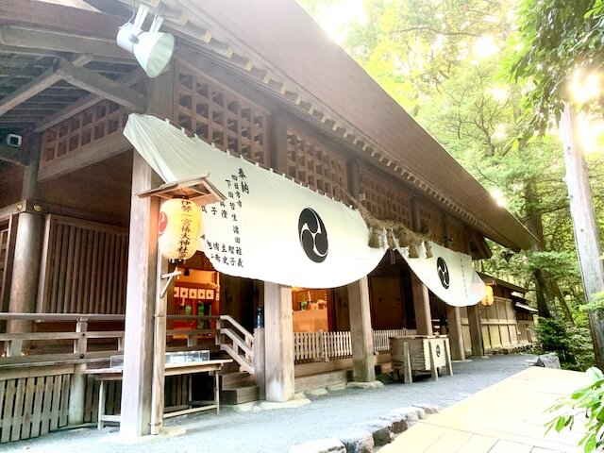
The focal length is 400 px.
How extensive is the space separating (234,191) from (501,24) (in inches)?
644

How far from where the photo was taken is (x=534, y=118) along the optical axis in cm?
434

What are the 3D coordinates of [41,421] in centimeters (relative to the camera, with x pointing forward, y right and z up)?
(457, -298, -223)

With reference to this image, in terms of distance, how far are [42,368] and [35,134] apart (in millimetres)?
3729

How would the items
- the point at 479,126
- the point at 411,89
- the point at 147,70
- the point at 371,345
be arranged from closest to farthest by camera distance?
the point at 147,70, the point at 371,345, the point at 479,126, the point at 411,89

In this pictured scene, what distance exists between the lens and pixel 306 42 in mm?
4355

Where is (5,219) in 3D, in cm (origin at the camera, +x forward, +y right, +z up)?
(668, -497, 12)

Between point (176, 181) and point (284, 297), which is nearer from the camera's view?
point (176, 181)

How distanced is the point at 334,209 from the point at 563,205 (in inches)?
510

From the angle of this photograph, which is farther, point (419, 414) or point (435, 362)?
point (435, 362)

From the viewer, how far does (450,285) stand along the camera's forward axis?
10828 mm

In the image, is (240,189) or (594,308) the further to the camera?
(594,308)

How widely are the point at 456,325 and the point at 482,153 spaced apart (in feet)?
25.5

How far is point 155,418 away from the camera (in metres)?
3.86

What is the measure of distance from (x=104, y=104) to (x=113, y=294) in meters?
3.45

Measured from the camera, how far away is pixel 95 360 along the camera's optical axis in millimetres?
5172

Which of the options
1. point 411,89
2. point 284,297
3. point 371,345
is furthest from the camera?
point 411,89

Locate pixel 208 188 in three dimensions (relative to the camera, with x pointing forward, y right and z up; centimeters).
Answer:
(384, -90, 37)

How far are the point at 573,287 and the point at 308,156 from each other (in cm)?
2343

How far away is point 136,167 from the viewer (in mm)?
4457

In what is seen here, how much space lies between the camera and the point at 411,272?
398 inches

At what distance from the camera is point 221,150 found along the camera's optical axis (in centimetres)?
502

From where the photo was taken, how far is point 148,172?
14.2ft
